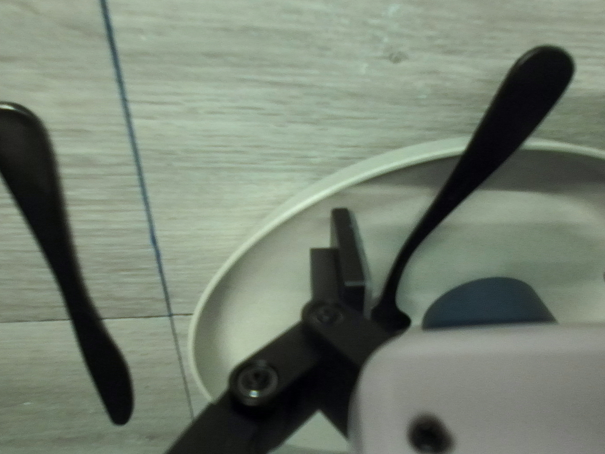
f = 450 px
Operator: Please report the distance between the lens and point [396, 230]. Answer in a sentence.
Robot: It's roughly 20.7 cm from the lens.
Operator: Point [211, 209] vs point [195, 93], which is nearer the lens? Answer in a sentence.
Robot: I'd say point [195, 93].
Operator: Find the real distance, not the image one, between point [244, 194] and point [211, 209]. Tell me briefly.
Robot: Roughly 1.6 cm in a straight line.
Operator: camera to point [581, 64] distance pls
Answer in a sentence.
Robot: Its depth is about 16.4 cm.
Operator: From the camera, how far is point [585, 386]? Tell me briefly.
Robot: Approximately 7.4 cm.
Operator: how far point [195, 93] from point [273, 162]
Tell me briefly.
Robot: Around 4.0 cm, point to point.
